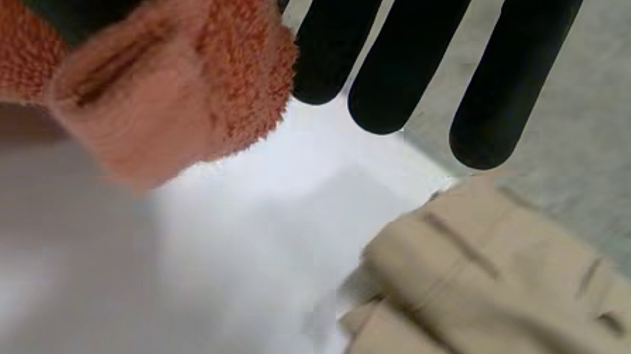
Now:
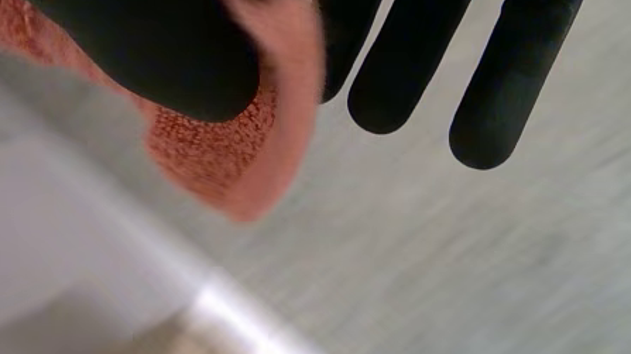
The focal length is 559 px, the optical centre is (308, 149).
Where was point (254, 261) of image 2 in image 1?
hidden
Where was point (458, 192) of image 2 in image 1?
out of view
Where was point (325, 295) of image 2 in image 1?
[553, 176]
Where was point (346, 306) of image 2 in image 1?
[576, 186]
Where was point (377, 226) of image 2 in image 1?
[611, 100]
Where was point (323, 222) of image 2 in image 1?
[551, 100]
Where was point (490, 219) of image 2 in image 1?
out of view
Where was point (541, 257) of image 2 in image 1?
out of view
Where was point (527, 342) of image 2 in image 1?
out of view
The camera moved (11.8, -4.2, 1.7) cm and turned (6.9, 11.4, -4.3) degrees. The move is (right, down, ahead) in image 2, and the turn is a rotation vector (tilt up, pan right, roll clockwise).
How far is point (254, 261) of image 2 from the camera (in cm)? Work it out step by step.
Match in image 1: hidden, so can't triangulate
Depth by eye ≈ 61.8 cm
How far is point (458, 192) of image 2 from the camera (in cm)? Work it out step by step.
Match in image 1: out of view, so can't triangulate
Depth by eye ≈ 59.4 cm
